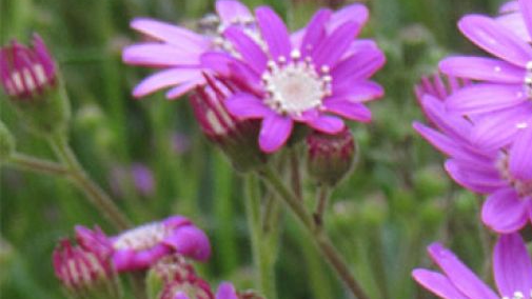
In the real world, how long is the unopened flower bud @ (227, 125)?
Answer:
11 millimetres
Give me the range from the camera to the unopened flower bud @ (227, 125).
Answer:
224 millimetres
